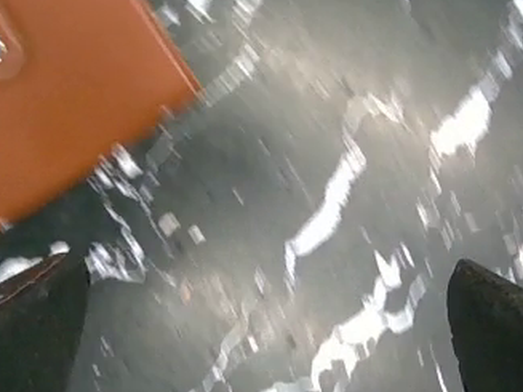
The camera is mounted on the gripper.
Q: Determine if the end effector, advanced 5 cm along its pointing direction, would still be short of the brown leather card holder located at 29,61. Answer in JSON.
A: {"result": true}
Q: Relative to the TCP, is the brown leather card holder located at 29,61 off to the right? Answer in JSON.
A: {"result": false}
